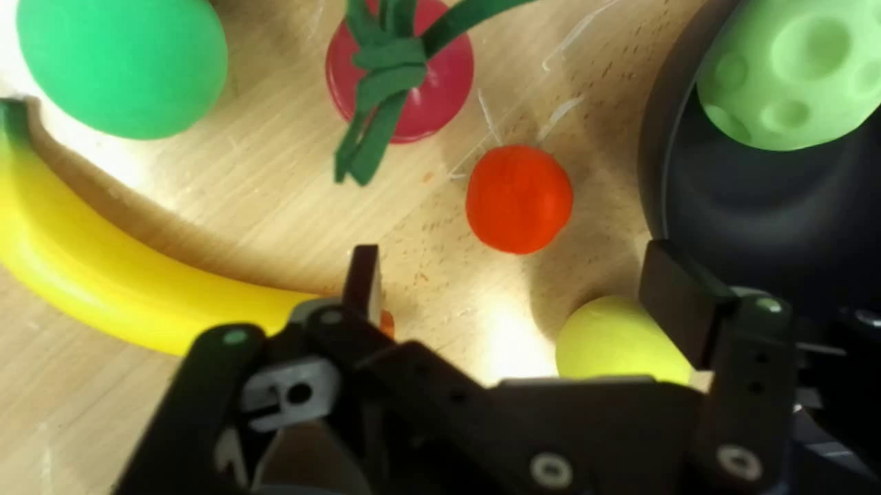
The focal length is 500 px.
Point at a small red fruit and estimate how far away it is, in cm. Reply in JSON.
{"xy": [519, 200], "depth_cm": 17.5}
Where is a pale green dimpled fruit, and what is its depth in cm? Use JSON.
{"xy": [798, 76], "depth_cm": 16.9}
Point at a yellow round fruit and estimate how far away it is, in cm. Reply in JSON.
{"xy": [612, 343], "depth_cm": 21.9}
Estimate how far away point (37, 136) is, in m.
0.207
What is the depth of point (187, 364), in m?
0.095
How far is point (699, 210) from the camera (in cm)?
24.0
